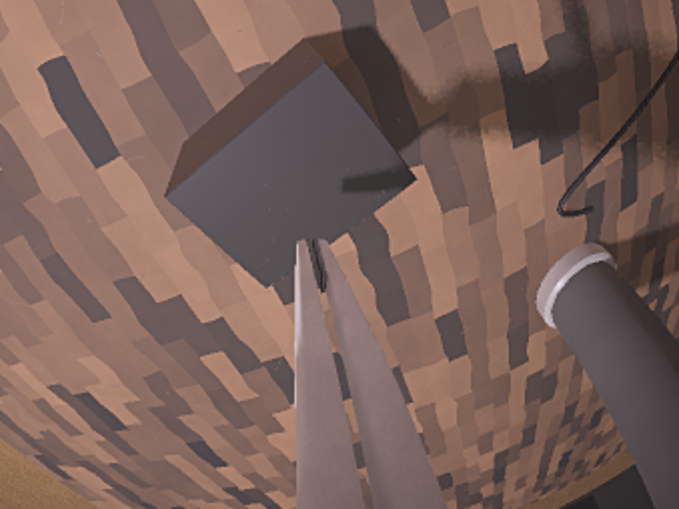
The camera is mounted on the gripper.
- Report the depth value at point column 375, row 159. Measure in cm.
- approximately 20.6 centimeters
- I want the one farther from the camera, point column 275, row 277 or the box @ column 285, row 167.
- point column 275, row 277
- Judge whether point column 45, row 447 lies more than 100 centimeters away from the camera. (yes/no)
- no
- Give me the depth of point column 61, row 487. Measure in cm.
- approximately 184.5 centimeters
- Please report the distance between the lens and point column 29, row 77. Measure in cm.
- approximately 20.6 centimeters
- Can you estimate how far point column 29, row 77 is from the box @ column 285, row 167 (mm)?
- approximately 179 millimeters
